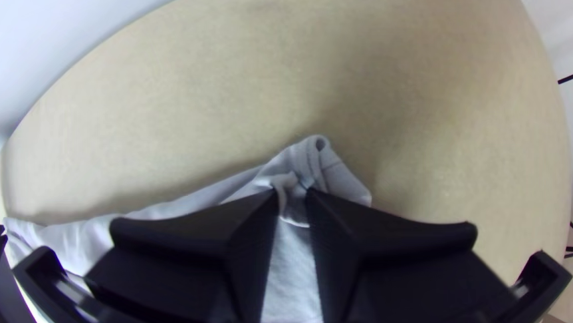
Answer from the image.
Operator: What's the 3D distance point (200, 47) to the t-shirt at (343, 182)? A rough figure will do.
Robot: Roughly 4 in in a straight line.
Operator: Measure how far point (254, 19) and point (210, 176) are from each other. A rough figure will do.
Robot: Roughly 4 in.
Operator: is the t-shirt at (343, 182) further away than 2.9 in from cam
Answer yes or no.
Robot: yes
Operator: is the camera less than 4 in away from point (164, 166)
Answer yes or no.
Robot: no
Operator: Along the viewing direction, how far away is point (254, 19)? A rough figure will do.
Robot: It's roughly 5 in from the lens.
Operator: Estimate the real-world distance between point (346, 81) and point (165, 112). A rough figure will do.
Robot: approx 4 in
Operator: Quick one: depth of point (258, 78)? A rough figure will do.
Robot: About 5 in from the camera.
